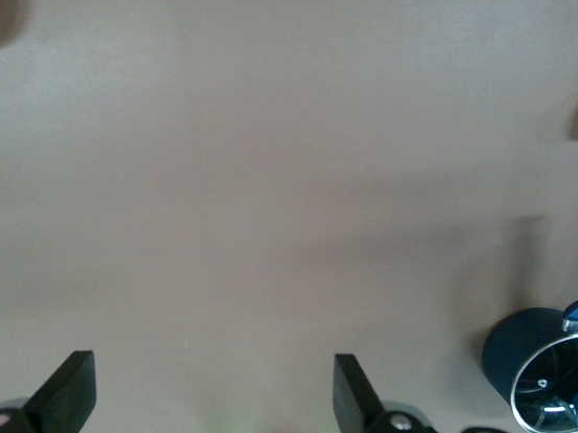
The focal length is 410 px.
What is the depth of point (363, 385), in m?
0.123
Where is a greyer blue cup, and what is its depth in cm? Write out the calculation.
Pixel: (530, 352)
Opposite edges: (530, 308), (530, 432)
Apparent span = 432 - 308 = 124 px
True span ≈ 17.1 cm
Depth = focal length * true span / apparent span = 410 * 17.1 / 124 = 56.5 cm
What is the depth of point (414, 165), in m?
0.549
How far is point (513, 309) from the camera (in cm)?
61.3
